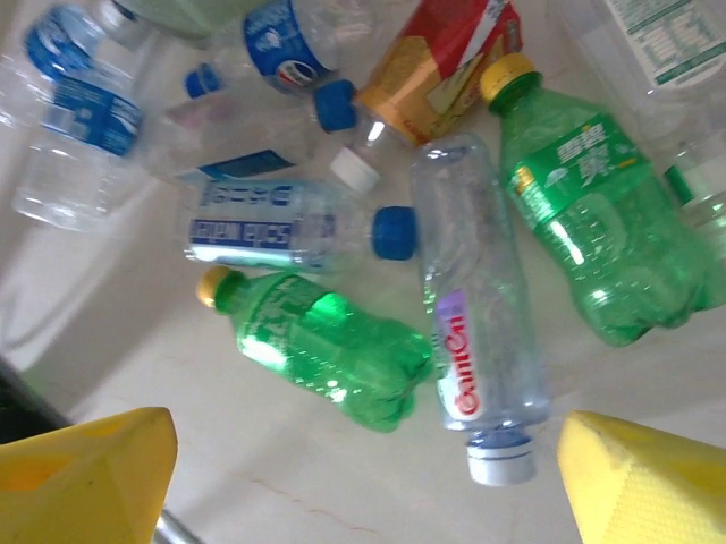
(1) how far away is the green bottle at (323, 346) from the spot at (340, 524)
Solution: It's about 12.9 centimetres.
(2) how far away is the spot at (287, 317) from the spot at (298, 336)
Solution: It's about 1.3 centimetres.
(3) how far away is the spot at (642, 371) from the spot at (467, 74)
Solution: It's about 18.6 centimetres.
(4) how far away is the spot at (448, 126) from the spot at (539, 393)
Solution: It's about 15.8 centimetres.
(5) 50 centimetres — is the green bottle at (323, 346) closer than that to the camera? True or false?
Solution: true
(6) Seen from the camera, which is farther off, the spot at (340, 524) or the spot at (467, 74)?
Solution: The spot at (340, 524) is further away.
